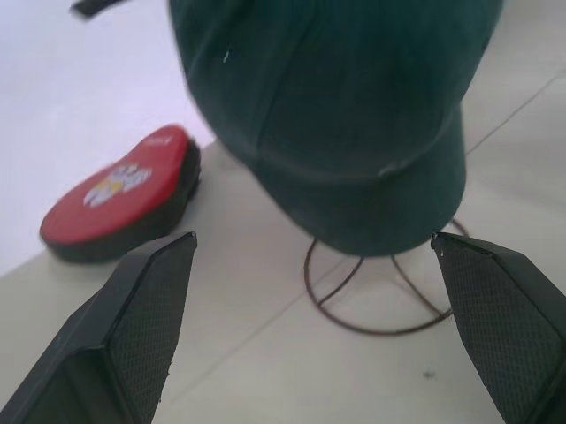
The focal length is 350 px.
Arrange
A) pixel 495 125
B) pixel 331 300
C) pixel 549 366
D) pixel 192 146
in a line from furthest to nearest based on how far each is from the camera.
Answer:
1. pixel 192 146
2. pixel 495 125
3. pixel 331 300
4. pixel 549 366

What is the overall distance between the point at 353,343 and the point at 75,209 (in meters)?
0.382

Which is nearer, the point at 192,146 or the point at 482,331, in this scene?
the point at 482,331

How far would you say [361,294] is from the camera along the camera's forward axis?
0.301m

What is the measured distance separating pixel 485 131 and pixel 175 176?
0.375 meters

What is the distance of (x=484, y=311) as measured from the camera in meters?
0.078

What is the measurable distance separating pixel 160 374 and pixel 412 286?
253 millimetres

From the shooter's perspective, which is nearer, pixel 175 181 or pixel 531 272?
pixel 531 272

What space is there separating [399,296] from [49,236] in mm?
400

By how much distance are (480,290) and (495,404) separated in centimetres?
2.4

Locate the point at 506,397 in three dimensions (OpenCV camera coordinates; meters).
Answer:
(0.045, 0.037, 0.070)

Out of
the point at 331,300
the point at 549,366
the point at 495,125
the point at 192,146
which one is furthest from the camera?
the point at 192,146

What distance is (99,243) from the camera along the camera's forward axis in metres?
0.401

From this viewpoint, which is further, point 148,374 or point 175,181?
point 175,181

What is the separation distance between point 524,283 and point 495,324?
0.040ft

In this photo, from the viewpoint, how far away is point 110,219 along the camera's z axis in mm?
404

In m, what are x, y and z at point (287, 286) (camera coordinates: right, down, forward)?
(0.005, 0.068, 0.334)

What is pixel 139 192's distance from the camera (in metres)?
0.430

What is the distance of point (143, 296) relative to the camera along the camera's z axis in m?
0.068

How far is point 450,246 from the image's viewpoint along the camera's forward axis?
3.71 inches

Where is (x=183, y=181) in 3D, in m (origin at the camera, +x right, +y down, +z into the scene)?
(-0.130, -0.044, 0.459)

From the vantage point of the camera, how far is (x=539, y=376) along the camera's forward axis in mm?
60

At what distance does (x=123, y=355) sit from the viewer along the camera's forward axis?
6.0cm
